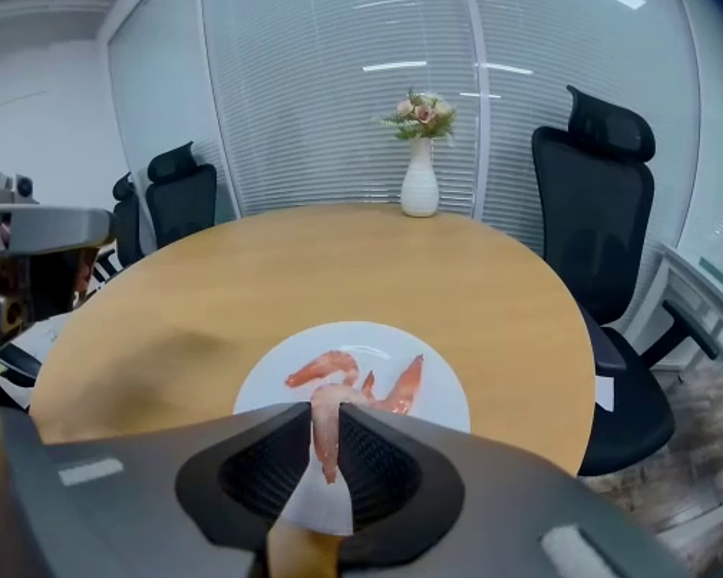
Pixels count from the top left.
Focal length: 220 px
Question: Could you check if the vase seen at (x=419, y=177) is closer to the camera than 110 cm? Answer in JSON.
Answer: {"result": true}

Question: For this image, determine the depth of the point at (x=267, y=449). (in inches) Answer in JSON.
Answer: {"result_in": 2.5}

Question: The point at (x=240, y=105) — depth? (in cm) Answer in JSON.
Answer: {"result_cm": 71.3}

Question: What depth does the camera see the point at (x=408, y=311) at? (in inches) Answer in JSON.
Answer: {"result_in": 8.9}

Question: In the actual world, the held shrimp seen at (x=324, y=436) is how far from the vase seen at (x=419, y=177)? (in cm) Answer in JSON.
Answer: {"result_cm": 59.1}

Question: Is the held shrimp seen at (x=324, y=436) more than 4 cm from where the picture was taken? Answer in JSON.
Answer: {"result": true}

